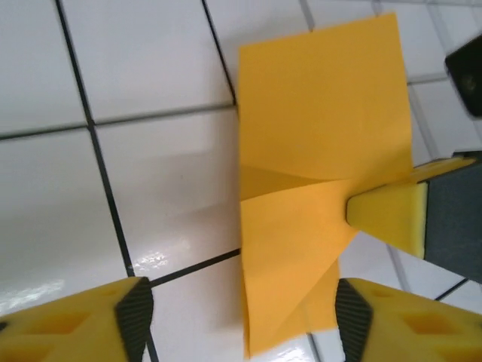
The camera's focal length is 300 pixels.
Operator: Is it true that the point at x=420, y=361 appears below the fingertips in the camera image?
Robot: Yes.
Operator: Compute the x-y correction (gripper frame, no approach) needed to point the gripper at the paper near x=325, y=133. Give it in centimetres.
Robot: 4.7cm to the right, then 2.2cm up.
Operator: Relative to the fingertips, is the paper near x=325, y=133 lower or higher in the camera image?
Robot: Higher.
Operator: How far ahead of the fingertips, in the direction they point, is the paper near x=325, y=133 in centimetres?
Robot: Approx. 9.5cm.
